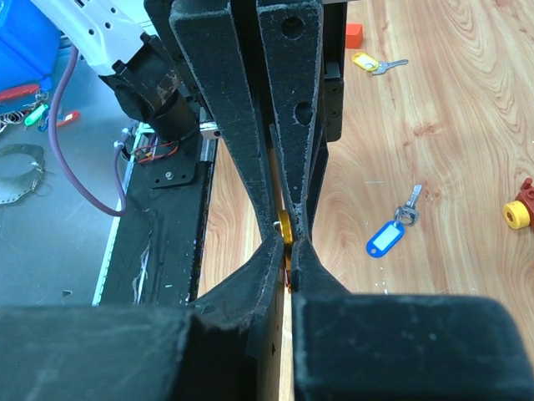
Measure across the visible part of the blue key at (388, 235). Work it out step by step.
Actual span ≈ 4.8 cm
Edge pixels: (369, 255), (400, 224)
Span in the image = √((400 - 369)² + (255 - 224)²) = 44 px
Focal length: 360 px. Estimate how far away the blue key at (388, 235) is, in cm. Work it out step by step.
Depth = focal length · actual span / span in the image = 360 · 4.8 / 44 = 39.3 cm
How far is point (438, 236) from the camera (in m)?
0.379
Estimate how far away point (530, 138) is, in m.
0.409
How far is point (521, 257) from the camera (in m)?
0.350
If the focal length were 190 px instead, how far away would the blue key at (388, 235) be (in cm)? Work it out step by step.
Depth = focal length · actual span / span in the image = 190 · 4.8 / 44 = 20.7 cm
